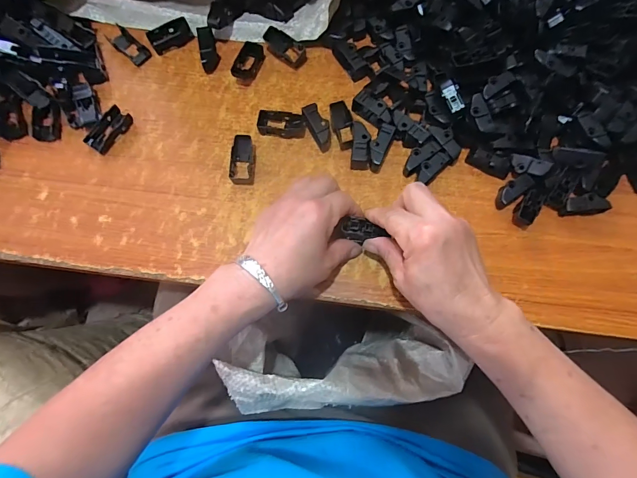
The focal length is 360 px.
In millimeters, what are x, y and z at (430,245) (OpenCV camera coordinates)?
(83, 5, 270)

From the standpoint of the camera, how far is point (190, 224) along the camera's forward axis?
382 mm

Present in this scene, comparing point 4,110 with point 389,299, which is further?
point 4,110

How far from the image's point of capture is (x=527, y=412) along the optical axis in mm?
265

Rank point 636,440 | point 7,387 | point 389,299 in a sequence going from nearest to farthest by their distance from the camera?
point 636,440 < point 389,299 < point 7,387

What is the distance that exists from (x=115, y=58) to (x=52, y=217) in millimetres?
204

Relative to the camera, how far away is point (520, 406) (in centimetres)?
26.7

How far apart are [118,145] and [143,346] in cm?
24.8

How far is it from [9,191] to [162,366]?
0.292 meters

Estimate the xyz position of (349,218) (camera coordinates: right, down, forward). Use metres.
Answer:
(0.029, -0.019, 0.344)

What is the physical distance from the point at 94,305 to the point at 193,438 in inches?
28.00

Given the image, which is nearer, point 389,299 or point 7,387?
point 389,299

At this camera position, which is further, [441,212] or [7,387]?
[7,387]

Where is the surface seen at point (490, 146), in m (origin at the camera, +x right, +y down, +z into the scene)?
(0.184, -0.099, 0.387)

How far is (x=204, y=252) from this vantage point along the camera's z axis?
373 millimetres

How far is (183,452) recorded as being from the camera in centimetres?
38.1

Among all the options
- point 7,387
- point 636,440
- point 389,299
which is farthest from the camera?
point 7,387

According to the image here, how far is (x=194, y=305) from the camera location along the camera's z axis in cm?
28.5

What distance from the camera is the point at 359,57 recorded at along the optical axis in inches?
16.42

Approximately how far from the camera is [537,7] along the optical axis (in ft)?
1.230

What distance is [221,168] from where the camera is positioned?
1.302 ft

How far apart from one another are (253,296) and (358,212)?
132 millimetres

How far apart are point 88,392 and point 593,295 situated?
451 millimetres
